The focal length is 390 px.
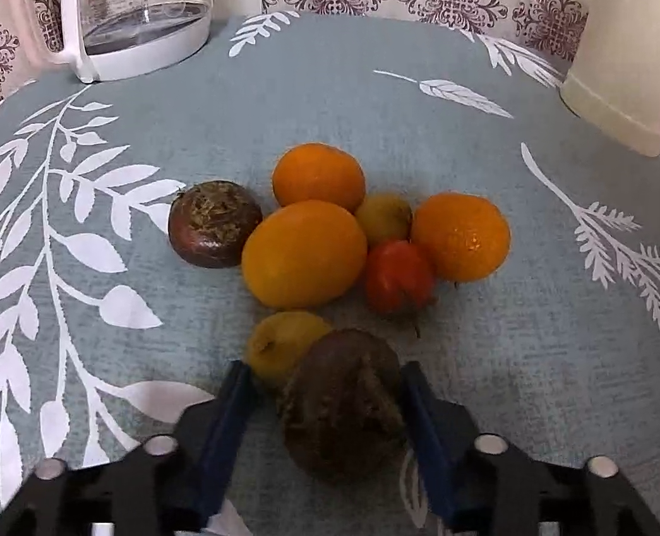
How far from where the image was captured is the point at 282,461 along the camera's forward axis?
0.109 meters

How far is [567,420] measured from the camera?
117 mm

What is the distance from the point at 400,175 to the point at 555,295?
0.099 meters

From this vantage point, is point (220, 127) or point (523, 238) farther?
point (220, 127)

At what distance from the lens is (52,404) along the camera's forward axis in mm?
109

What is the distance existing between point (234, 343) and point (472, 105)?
23.9cm

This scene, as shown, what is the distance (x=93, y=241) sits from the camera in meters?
0.160

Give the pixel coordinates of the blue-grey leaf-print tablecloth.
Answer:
(548,367)

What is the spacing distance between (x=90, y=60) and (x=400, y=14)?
388 mm

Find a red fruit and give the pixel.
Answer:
(396, 278)

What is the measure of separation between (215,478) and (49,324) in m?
0.110

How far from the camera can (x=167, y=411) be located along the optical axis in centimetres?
11.5

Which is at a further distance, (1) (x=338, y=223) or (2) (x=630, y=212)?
(2) (x=630, y=212)

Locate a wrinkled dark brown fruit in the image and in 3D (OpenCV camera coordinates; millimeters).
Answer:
[343, 404], at (3, 33, 91)

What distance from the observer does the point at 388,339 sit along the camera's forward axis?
5.44 inches

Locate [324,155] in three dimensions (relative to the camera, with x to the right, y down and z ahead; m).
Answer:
(-0.002, -0.046, 0.156)

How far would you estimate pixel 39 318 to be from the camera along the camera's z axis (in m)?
0.131

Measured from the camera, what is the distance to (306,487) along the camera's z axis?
0.104 meters

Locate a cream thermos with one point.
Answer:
(649, 26)

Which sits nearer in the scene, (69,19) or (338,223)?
(338,223)

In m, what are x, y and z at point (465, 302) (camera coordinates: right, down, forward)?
(0.055, 0.014, 0.150)

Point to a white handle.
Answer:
[24, 5]

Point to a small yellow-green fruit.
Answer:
(286, 345)
